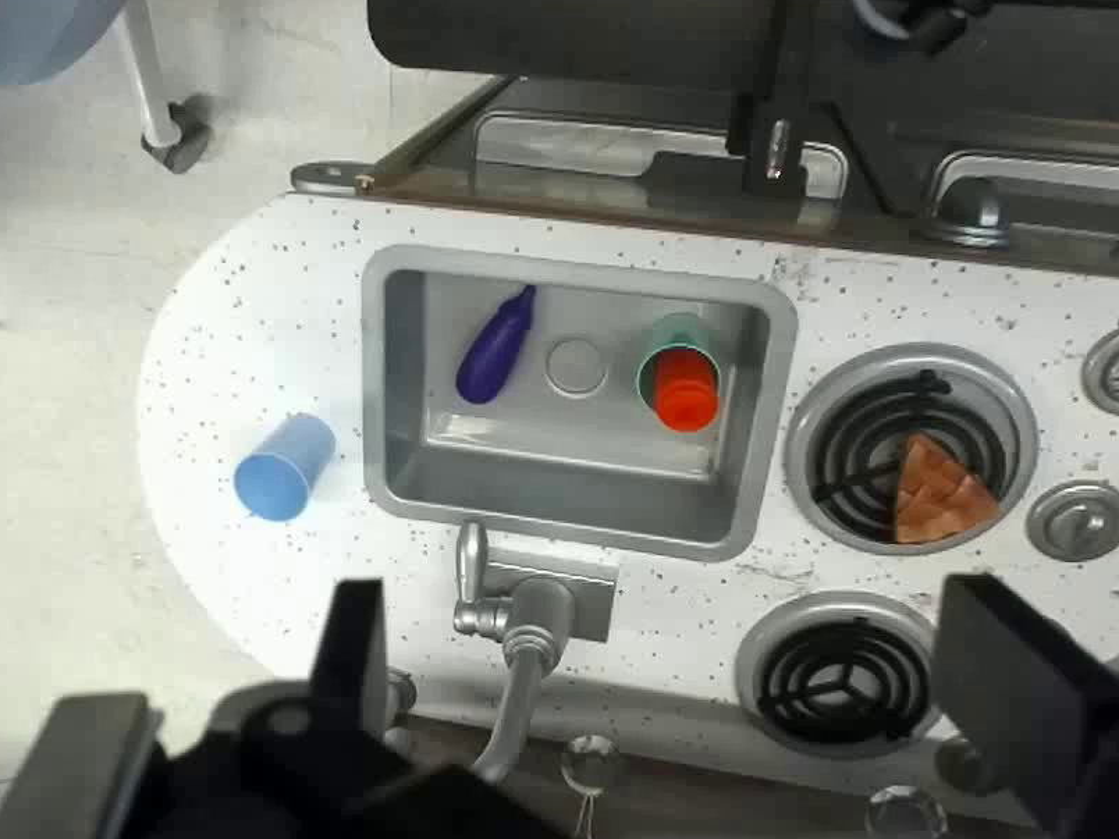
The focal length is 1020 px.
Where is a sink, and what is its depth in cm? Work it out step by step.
Pixel: (565, 498)
Opposite edges: (364, 380), (776, 426)
Span in pixels = √((776 − 364)² + (426 − 380)²) = 415 px
Actual span ≈ 25.4 cm
Distance from the camera = focal length × actual span ÷ span in pixels = 1020 × 25.4 ÷ 415 = 62.4 cm
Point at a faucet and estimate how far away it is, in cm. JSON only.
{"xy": [540, 617], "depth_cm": 67.3}
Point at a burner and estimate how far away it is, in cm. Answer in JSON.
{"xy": [866, 441], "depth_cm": 58.9}
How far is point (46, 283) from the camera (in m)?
1.44
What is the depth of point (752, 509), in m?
0.64
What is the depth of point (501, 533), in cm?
68.8
